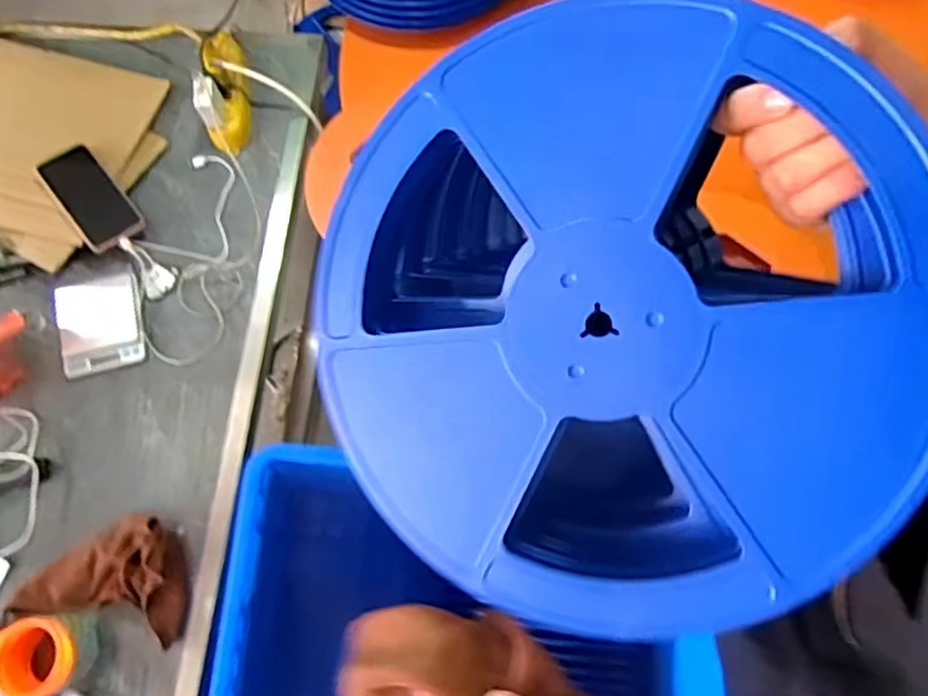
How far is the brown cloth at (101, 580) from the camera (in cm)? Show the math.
Edge pixels: (4, 606), (189, 606)
True span across the line of sight ≈ 21.5 cm
Span in the image = 189 − 4 = 185 px
Focal length ≈ 660 px
Distance = focal length × true span ÷ span in the image = 660 × 21.5 ÷ 185 = 76.7 cm
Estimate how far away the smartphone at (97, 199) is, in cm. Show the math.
Edge pixels: (56, 155), (119, 241)
True span across the line of sight ≈ 14.7 cm
Span in the image = √((119 − 56)² + (241 − 155)²) = 107 px
Distance = focal length × true span ÷ span in the image = 660 × 14.7 ÷ 107 = 90.7 cm
